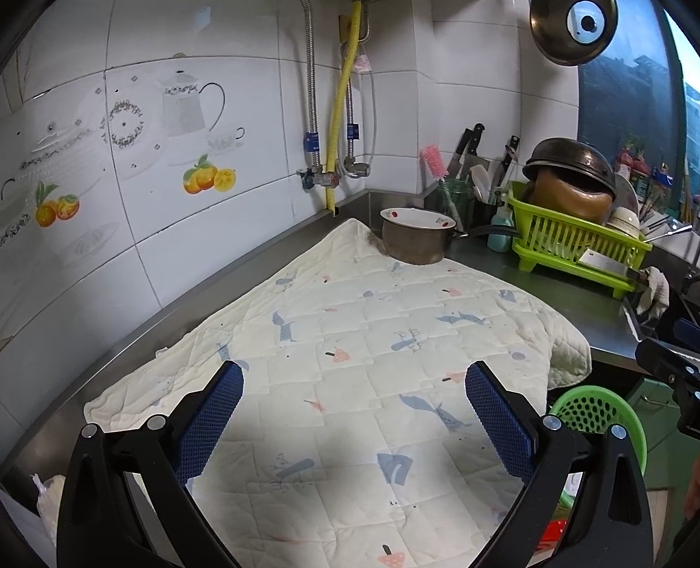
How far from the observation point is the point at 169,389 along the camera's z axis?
12.85 inches

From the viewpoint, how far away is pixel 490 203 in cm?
72.0

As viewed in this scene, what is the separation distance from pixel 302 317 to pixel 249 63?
47.5 centimetres

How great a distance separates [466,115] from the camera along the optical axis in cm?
72.4

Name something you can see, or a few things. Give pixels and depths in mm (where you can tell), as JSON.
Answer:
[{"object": "bin", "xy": [594, 411]}, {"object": "quilted cloth", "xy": [352, 355], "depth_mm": 418}]

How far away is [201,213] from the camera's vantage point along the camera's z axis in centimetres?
37.7

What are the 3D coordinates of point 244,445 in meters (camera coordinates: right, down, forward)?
(-0.133, 0.203, 0.288)

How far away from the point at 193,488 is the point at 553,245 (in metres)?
0.820

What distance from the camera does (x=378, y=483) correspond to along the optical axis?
24.9 centimetres

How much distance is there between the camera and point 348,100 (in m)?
0.554

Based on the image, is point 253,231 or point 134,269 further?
point 253,231

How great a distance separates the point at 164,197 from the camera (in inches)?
12.29

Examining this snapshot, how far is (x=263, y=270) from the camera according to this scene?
50.1 centimetres

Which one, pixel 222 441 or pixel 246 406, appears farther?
pixel 246 406

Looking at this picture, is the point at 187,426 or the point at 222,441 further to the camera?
the point at 222,441

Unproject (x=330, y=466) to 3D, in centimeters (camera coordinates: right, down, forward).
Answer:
(-2.3, 21.0, 27.0)

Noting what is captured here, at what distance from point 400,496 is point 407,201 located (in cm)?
70.9

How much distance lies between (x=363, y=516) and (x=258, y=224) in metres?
0.486
